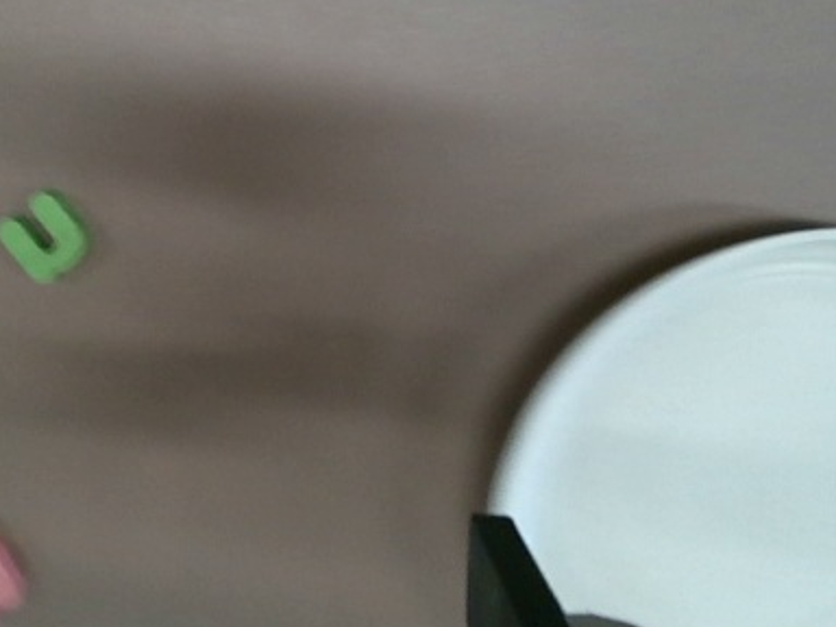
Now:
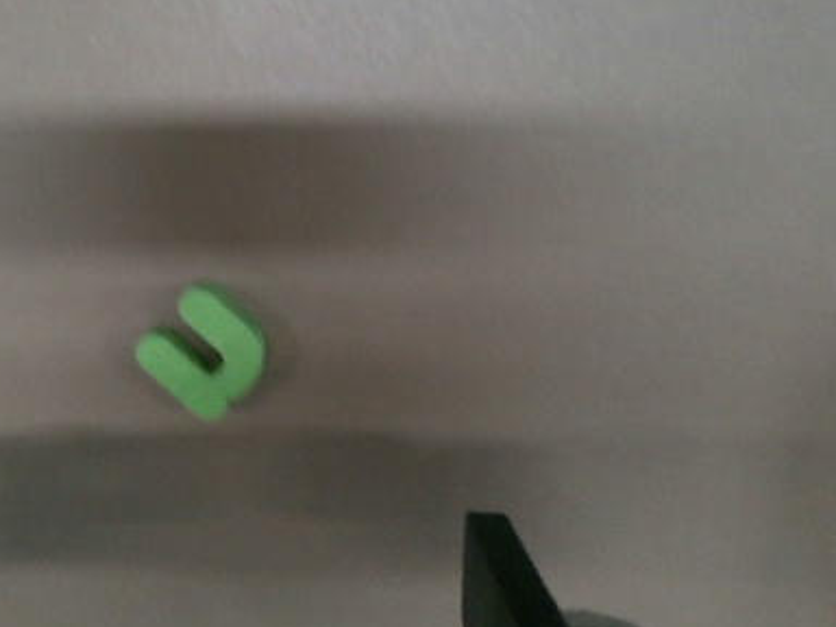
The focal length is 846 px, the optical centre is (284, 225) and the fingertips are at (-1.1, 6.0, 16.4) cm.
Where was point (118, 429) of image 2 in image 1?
out of view
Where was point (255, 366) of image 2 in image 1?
[78, 253]
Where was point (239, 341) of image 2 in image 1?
[69, 234]
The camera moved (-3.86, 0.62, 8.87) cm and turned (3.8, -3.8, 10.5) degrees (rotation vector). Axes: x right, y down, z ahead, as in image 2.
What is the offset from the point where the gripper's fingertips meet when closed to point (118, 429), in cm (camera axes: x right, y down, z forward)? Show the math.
Same point in image 1: out of view, so can't triangulate
Depth ~ 19.7 cm
Right of the camera = (x - centre x) * depth / focal length = (118 - 284) * 19.7 / 846 = -3.9 cm
Down from the camera = (y - centre y) * depth / focal length = (429 - 225) * 19.7 / 846 = 4.8 cm
Offset = (right, down, depth) - fingertips = (-3.9, 4.8, 19.7) - (-1.1, 6.0, 16.4) = (-2.8, -1.2, 3.3) cm
Would the fingertips close on that exact spot? no
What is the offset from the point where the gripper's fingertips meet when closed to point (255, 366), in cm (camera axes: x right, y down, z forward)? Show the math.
Same point in image 1: (78, 253)
Lens distortion: small
With the camera's turn undone = (78, 253) rotated by (-3.8, 3.8, -10.5) degrees = (149, 340)
Shift in x = 149 - 255 = -106 px
Pixels from centre = 149 - 284 = -135 px
Depth = (focal length * move right - pixels from centre * move ahead) / shift = (846 * (-3.86) - (-135) * 8.87) / (-106) = (-3265.56 - (-1197.45)) / (-106) = -2068.11 / (-106) = 19.5 cm
Right of the camera = (x - centre x) * depth / focal length = (255 - 284) * 19.5 / 846 = -0.7 cm
Down from the camera = (y - centre y) * depth / focal length = (366 - 225) * 19.5 / 846 = 3.2 cm
Offset = (right, down, depth) - fingertips = (-0.7, 3.2, 19.5) - (-1.1, 6.0, 16.4) = (0.4, -2.8, 3.1) cm
Would the fingertips close on that exact spot? no
